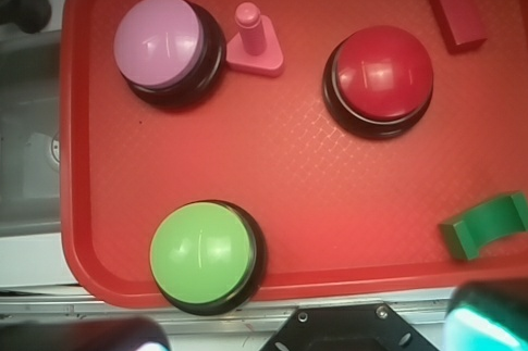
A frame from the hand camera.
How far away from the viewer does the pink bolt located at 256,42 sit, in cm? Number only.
27.3
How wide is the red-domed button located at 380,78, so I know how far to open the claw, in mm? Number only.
75
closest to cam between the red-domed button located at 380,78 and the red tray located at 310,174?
red-domed button
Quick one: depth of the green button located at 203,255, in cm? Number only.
22.8
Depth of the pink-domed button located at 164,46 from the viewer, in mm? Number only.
255
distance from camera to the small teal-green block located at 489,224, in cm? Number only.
27.0
